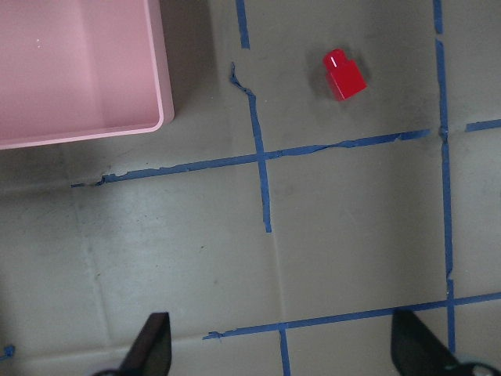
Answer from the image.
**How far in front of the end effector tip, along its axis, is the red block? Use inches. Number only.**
11.2

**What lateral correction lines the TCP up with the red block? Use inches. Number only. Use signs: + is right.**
3.8

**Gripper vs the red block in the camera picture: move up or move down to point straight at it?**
up

